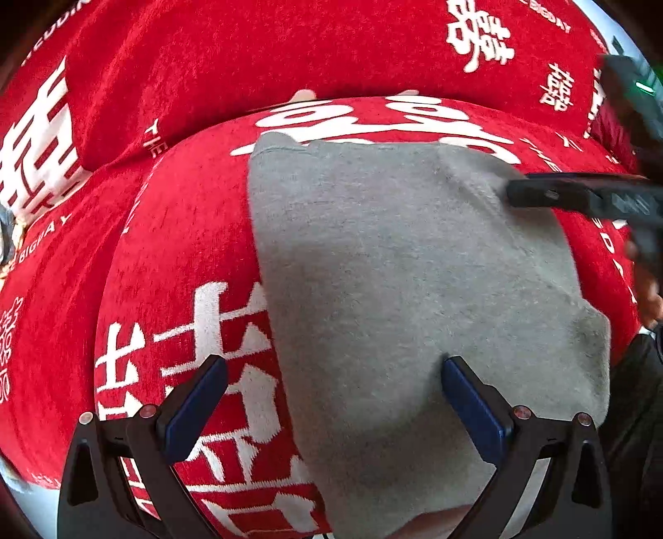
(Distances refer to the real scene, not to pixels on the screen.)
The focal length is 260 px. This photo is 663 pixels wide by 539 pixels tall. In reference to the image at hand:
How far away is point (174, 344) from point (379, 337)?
137 millimetres

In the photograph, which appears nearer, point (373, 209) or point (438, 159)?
point (373, 209)

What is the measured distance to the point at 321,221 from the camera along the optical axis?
0.13 metres

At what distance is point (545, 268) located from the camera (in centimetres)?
12.0

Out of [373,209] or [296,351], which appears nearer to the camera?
[296,351]

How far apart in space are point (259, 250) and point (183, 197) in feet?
0.55

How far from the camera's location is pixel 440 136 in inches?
10.48

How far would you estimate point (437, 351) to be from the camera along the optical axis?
0.335ft

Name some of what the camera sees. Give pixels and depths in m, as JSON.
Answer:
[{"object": "red cover", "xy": [174, 231], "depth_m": 0.198}, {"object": "grey garment", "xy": [414, 270], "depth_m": 0.119}]

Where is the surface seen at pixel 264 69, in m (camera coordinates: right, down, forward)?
(-0.098, -0.306, 0.264)

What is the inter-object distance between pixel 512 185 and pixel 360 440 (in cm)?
17.5

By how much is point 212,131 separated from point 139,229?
20.5cm

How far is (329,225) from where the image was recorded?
0.429 feet

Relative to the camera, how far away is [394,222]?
0.440ft

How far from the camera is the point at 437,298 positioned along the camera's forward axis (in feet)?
0.37

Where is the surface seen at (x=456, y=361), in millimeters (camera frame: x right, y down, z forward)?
(51, 33, 94)

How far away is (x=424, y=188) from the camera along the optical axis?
153 mm

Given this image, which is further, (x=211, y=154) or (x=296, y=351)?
(x=211, y=154)
